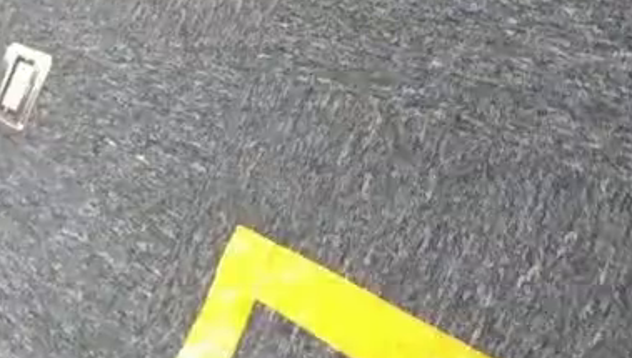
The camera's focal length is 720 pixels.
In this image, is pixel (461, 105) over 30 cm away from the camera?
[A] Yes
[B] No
A
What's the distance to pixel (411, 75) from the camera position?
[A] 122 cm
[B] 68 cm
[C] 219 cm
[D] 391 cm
B
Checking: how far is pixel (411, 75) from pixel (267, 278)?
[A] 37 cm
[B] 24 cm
B
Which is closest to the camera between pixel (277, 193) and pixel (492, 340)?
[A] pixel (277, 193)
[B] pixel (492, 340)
B
